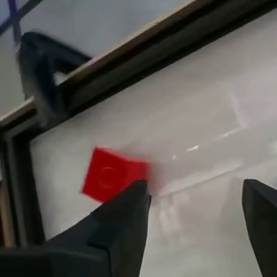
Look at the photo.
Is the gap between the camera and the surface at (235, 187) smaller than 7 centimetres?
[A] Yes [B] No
B
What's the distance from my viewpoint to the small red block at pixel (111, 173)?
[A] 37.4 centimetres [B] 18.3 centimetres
B
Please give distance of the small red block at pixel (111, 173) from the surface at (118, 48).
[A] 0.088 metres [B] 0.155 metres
A
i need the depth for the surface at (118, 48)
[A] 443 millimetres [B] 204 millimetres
B
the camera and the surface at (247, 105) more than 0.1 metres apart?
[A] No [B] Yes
B
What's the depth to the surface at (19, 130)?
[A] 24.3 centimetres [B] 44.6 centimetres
A
